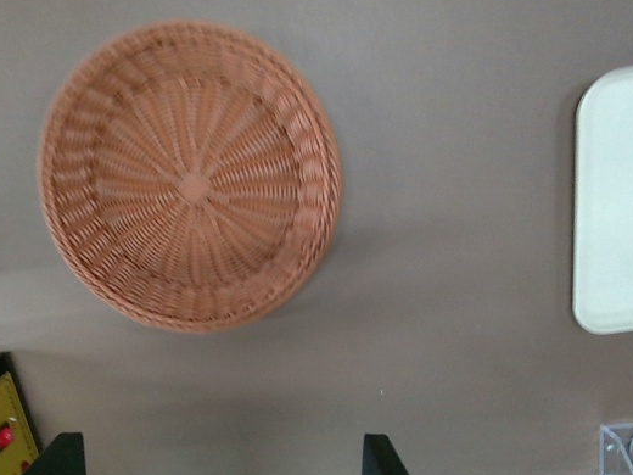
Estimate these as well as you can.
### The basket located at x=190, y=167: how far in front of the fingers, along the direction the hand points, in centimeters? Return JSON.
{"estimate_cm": 35.6}

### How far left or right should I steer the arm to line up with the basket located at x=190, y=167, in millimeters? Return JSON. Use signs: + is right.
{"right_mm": -61}

